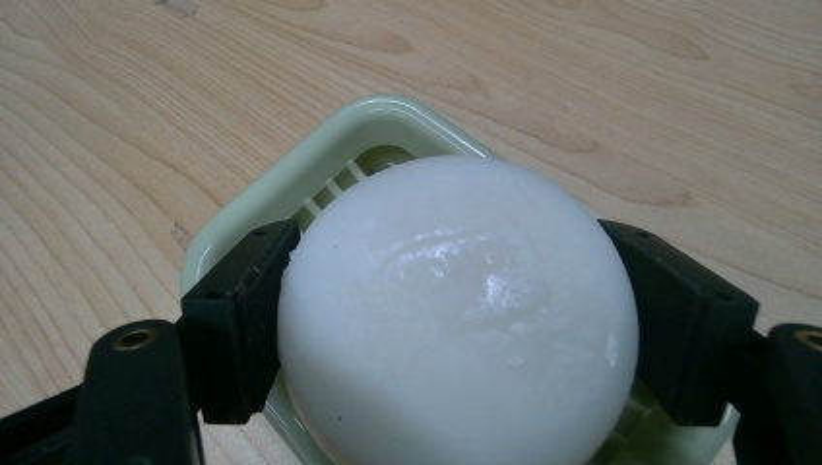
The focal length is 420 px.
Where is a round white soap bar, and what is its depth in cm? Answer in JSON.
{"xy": [458, 330], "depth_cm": 6.9}
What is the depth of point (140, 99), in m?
0.18
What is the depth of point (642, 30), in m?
0.16
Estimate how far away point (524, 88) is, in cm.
15.9
